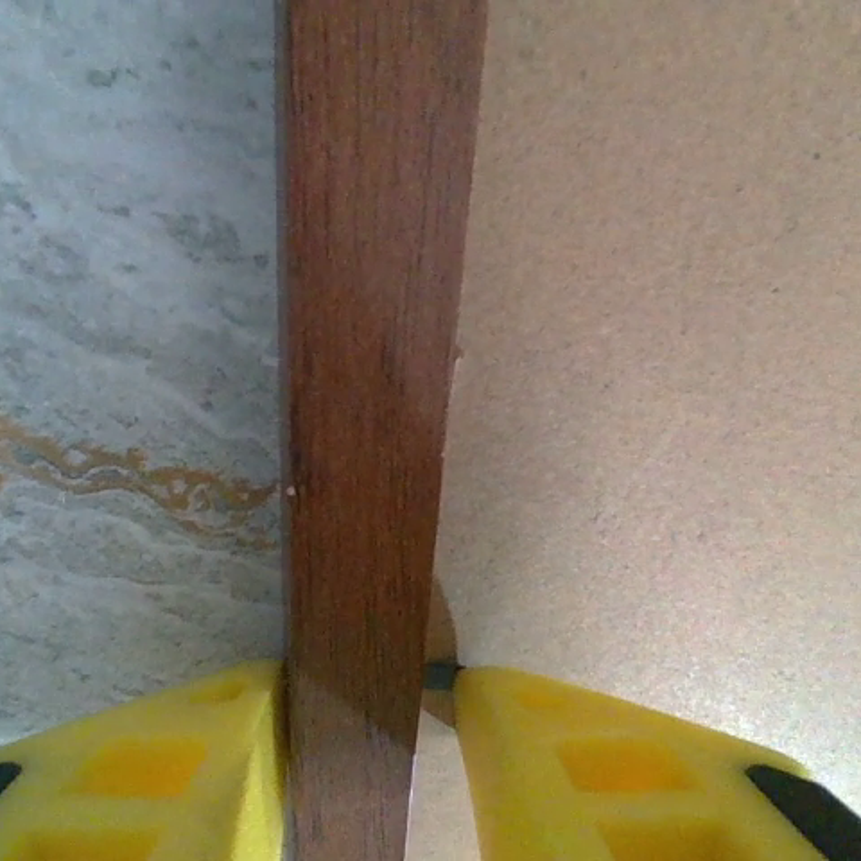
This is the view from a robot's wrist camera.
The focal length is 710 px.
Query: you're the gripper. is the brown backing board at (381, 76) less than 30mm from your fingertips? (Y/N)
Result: N
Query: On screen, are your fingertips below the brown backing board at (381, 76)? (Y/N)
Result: Y
